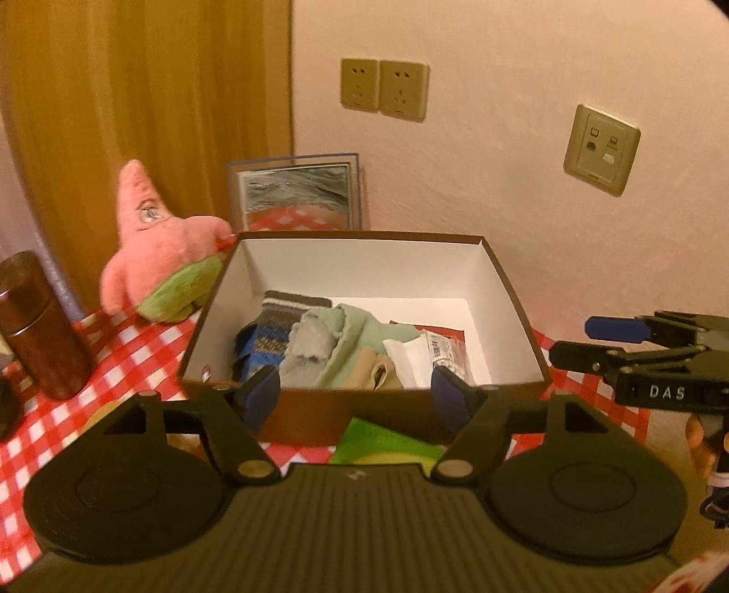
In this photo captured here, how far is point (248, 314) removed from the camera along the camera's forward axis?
1.558 feet

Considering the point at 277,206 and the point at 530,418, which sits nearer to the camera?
the point at 530,418

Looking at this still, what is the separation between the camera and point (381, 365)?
35.8cm

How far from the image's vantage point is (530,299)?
46.6cm

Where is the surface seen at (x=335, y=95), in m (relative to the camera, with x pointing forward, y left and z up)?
(0.534, 0.037, 0.344)

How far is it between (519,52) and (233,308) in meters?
0.488

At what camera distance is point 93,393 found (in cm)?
35.5

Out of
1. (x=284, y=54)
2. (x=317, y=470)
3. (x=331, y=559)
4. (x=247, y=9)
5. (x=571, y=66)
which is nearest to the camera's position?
(x=331, y=559)

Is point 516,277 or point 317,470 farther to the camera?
point 516,277

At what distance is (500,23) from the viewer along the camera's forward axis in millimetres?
299

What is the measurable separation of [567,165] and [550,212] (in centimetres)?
7.0

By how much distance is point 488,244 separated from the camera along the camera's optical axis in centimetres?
43.2

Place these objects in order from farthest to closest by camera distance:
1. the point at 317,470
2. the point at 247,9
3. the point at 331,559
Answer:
the point at 247,9, the point at 317,470, the point at 331,559

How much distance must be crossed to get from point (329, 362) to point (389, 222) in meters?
0.332

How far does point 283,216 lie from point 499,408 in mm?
514

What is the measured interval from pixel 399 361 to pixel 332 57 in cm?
50.6

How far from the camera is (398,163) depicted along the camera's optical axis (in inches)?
20.62

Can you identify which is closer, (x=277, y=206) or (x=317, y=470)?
(x=317, y=470)

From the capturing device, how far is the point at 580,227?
14.35 inches

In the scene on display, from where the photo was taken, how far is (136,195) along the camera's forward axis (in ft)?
1.382

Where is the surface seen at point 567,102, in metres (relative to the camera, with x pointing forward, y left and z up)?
(0.299, -0.250, 0.220)

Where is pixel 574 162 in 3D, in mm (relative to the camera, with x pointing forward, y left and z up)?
(329, -264, 153)

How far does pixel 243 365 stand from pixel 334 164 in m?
0.347
